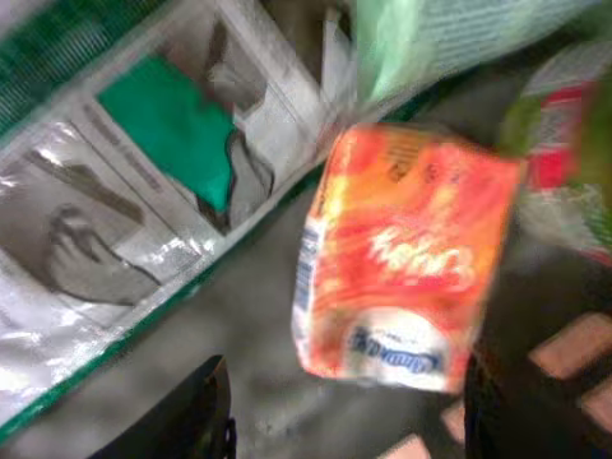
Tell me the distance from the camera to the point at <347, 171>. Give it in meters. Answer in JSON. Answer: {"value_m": 0.11}
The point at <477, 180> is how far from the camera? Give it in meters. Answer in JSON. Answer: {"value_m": 0.11}
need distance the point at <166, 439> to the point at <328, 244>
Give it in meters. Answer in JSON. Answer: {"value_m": 0.07}
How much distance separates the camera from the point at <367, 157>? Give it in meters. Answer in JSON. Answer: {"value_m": 0.11}
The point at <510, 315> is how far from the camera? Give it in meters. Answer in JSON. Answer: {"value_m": 0.14}
